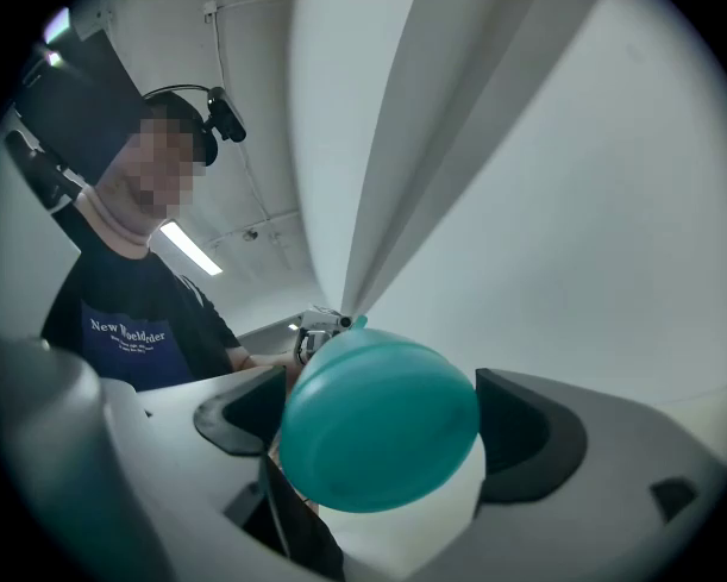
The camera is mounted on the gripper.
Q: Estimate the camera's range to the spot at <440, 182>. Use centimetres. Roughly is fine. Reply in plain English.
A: The estimated depth of the spot at <440, 182> from the camera is 38 cm.
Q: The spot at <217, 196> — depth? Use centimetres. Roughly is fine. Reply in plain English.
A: Seen from the camera, the spot at <217, 196> lies at a depth of 167 cm.
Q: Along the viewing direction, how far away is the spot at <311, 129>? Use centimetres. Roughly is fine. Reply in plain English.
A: Looking through the camera, the spot at <311, 129> is about 65 cm away.
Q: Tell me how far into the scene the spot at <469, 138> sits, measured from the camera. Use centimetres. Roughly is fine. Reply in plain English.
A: In this image, the depth of the spot at <469, 138> is roughly 26 cm.
